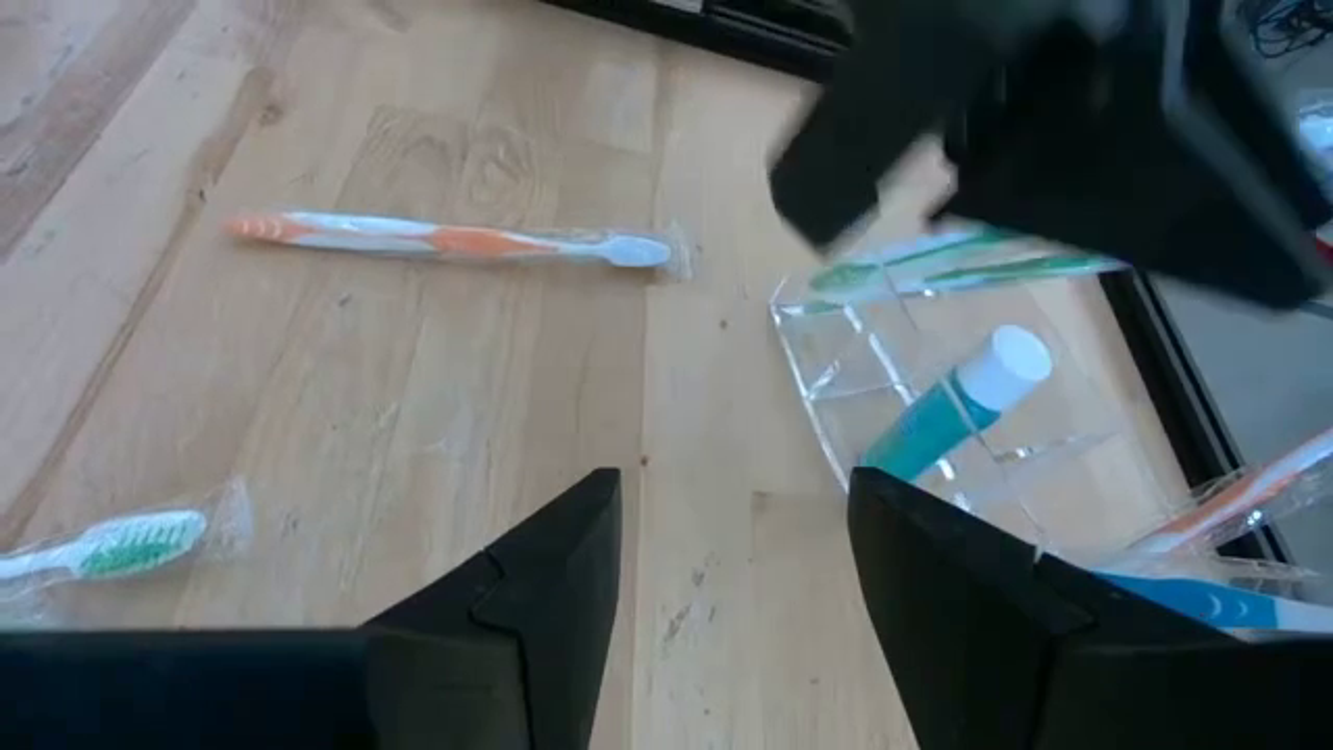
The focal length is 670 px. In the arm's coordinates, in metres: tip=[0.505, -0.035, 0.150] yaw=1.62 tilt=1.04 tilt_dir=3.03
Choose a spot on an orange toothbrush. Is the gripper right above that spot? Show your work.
Orange toothbrush: at (450, 238)
Where the gripper would land: (585, 689)
Offset right in the picture ≈ -0.078 m
Offset up in the picture ≈ 0.171 m
Picture right, in the arm's axes = (cos(yaw), sin(yaw)) = (cos(1.62), sin(1.62)) = (-0.049, 0.999)
Picture up, in the arm's axes = (-sin(yaw), cos(yaw)) = (-0.999, -0.049)
Move = offset right · picture right + offset up · picture up = -0.078 · (-0.049, 0.999) + 0.171 · (-0.999, -0.049) = (-0.167, -0.086) m
Goal = tip + move = (0.505, -0.035) + (-0.167, -0.086) = (0.338, -0.121) m
Distance to move = √((-0.167)² + (-0.086)²) = 0.188 m
Lined up (within 0.02 m)? 0.188 ≥ 0.02, so no
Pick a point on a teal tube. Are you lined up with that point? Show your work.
Teal tube: at (948, 417)
Where the gripper would land: (585, 689)
Offset right in the picture ≈ 0.110 m
Offset up in the picture ≈ 0.082 m
Picture right, in the arm's axes = (cos(yaw), sin(yaw)) = (cos(1.62), sin(1.62)) = (-0.049, 0.999)
Picture up, in the arm's axes = (-sin(yaw), cos(yaw)) = (-0.999, -0.049)
Move = offset right · picture right + offset up · picture up = 0.110 · (-0.049, 0.999) + 0.082 · (-0.999, -0.049) = (-0.087, 0.106) m
Goal = tip + move = (0.505, -0.035) + (-0.087, 0.106) = (0.418, 0.071) m
Distance to move = √((-0.087)² + 0.106²) = 0.137 m
Lined up (within 0.02 m)? 0.137 ≥ 0.02, so no
